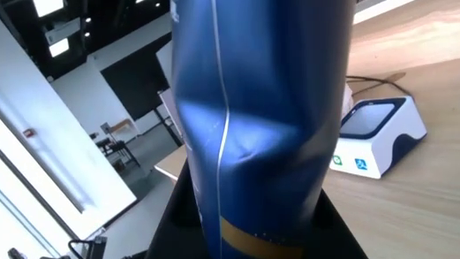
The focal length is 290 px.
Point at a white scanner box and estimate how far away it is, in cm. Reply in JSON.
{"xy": [383, 131], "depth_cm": 37.5}
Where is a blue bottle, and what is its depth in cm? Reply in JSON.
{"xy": [261, 41], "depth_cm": 4.4}
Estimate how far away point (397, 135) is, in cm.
38.5
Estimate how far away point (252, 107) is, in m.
0.049
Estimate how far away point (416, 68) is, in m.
0.610
